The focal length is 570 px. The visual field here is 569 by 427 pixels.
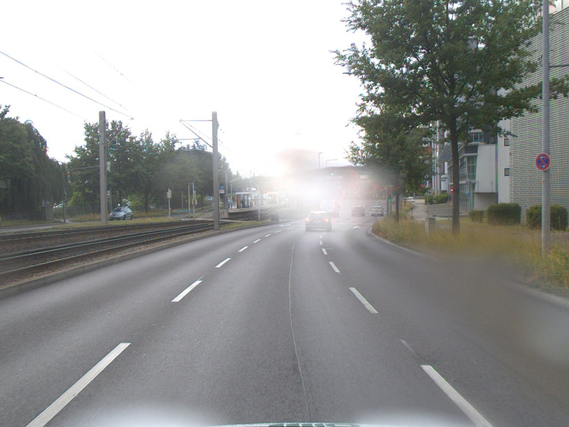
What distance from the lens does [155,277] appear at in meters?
12.9

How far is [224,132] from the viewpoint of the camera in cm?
4221

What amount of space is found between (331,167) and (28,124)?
108 feet

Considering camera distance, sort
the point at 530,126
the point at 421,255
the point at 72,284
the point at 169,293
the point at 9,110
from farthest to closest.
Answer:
the point at 9,110 → the point at 530,126 → the point at 421,255 → the point at 72,284 → the point at 169,293

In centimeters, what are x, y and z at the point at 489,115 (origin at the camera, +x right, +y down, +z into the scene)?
(705, -322, 1975)

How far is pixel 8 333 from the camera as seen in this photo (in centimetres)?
705

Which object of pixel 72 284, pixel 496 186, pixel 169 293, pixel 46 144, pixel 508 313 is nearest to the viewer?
pixel 508 313

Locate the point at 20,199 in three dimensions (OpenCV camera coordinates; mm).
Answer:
(-25479, -1276, 55493)

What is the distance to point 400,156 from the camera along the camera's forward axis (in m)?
35.3

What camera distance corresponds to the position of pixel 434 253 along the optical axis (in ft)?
61.8

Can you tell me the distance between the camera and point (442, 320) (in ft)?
26.9

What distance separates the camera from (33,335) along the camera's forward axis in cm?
700

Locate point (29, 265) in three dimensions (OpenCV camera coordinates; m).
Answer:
(-7.37, 1.44, 16.60)

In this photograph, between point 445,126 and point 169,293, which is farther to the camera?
point 445,126

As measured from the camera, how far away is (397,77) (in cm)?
1989

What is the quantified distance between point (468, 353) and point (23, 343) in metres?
5.00

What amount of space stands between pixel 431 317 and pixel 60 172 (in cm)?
5804

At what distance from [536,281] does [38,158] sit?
56.7 metres

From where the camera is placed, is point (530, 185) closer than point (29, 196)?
Yes

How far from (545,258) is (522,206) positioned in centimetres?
2608

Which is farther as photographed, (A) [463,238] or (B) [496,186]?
(B) [496,186]

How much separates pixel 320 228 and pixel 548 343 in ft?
111

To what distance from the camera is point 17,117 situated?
50511mm
